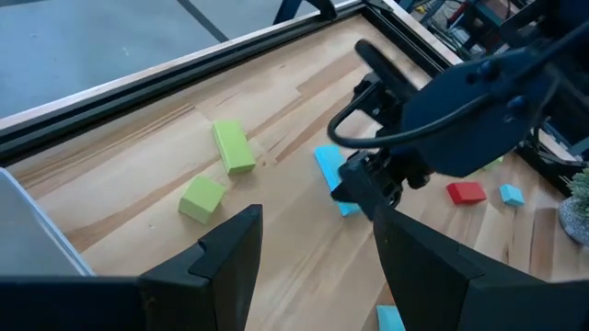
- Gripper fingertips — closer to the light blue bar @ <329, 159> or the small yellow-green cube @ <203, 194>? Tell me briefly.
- It's the small yellow-green cube.
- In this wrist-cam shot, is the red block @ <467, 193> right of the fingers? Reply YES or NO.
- YES
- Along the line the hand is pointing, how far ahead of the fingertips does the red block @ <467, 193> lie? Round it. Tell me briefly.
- 31 centimeters or so.
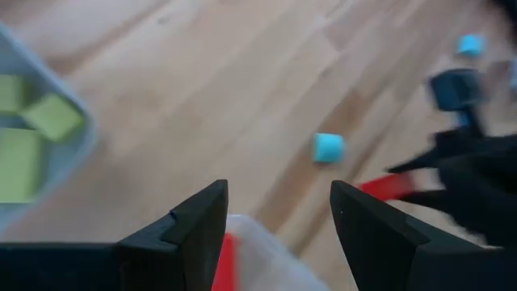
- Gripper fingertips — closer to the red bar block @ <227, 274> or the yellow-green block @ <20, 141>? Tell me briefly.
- It's the red bar block.
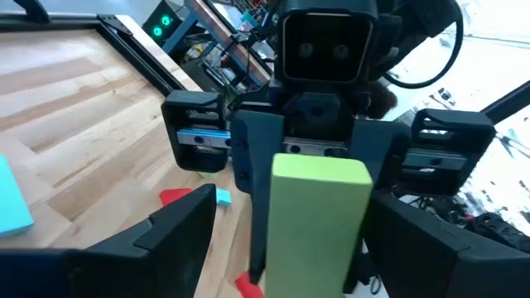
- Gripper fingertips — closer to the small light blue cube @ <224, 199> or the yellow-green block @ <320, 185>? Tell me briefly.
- It's the yellow-green block.
